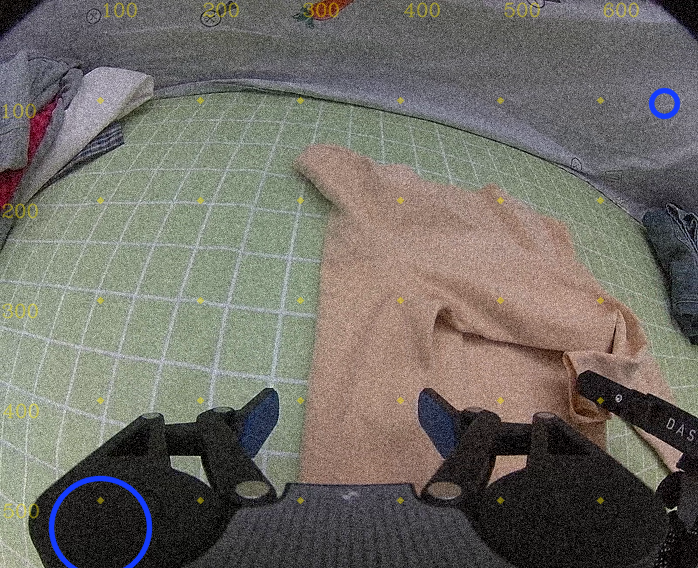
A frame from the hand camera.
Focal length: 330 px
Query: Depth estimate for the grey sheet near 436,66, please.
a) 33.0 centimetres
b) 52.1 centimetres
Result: a) 33.0 centimetres
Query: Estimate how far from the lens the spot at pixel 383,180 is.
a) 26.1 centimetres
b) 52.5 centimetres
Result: a) 26.1 centimetres
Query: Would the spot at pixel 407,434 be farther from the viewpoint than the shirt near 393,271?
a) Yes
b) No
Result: b) No
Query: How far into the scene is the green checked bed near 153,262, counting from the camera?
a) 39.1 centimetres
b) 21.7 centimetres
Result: b) 21.7 centimetres
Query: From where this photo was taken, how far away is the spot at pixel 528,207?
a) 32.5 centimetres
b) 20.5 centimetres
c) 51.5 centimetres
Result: a) 32.5 centimetres
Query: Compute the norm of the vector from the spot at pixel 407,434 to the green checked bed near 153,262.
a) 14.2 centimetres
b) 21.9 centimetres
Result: b) 21.9 centimetres
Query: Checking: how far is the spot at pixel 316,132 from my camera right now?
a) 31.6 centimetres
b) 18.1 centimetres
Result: a) 31.6 centimetres
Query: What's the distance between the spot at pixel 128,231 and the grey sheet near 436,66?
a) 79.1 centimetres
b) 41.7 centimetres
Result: b) 41.7 centimetres
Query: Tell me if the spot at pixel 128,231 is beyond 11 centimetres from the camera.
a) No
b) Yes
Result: b) Yes
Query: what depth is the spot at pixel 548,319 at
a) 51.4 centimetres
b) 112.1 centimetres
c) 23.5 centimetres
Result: c) 23.5 centimetres
